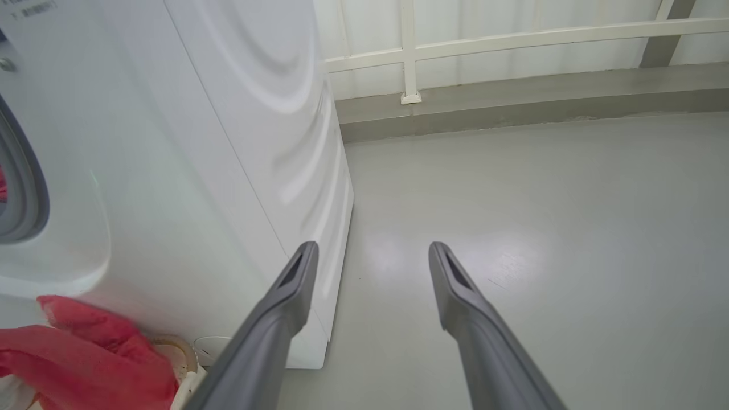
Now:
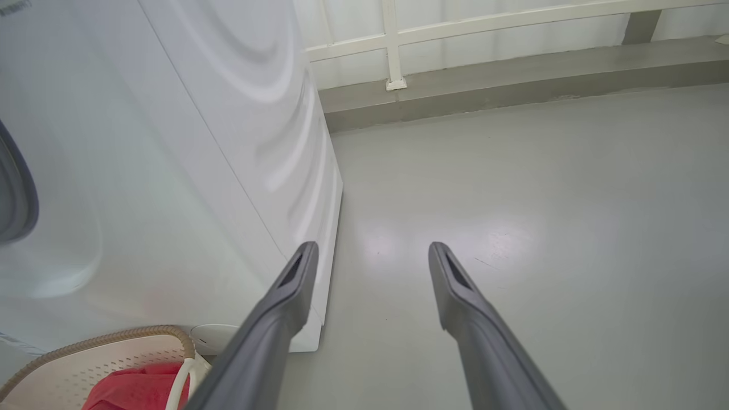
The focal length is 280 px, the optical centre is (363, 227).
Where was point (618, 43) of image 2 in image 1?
[636, 66]
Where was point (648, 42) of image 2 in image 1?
[666, 66]
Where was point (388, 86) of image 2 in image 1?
[403, 100]
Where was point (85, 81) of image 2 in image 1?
[106, 84]
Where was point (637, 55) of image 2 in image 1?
[655, 79]
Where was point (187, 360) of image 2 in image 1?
[189, 374]
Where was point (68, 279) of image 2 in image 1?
[73, 282]
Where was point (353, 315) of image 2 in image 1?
[359, 331]
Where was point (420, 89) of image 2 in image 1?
[435, 104]
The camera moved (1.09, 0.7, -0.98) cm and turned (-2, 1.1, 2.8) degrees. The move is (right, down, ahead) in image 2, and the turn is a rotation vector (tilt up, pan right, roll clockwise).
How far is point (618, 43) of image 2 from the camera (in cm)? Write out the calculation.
In image 1: (636, 66)
Lens distortion: too large to triangulate
Depth ≈ 102.2 cm
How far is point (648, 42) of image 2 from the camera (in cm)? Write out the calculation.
In image 1: (666, 66)
Lens distortion: too large to triangulate
Depth ≈ 97.8 cm
